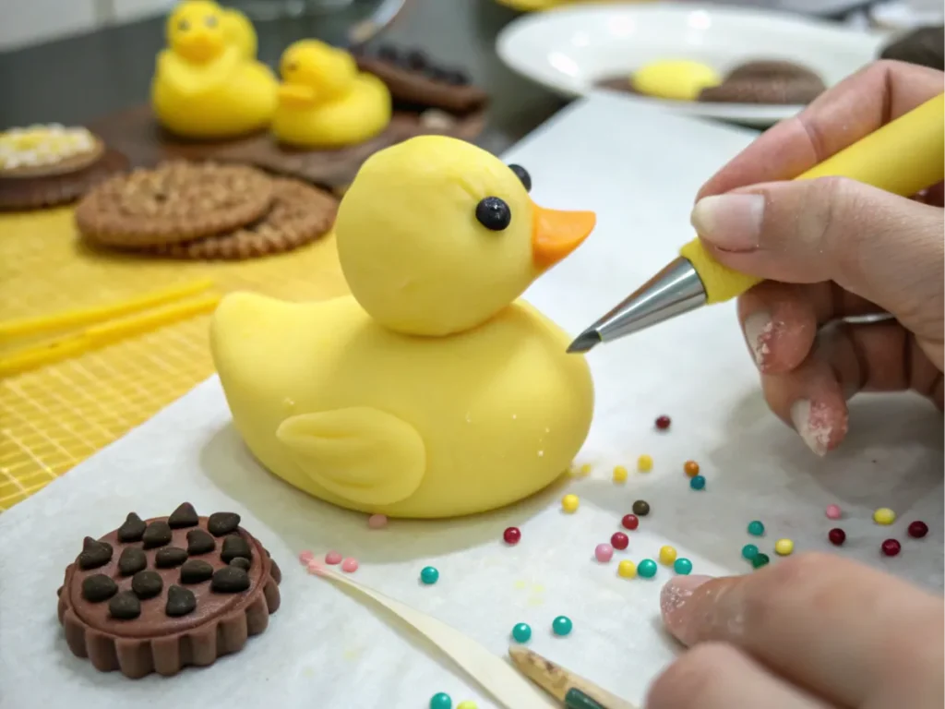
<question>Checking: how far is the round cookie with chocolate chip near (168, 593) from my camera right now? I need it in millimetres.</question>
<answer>around 273 mm</answer>
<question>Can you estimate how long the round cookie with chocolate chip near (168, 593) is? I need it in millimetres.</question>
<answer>around 41 mm</answer>
